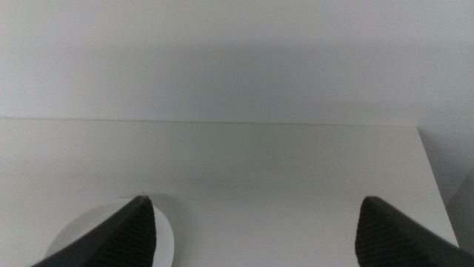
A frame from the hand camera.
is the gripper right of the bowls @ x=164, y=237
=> Yes.
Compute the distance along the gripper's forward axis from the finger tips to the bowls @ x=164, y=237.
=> Around 318mm.
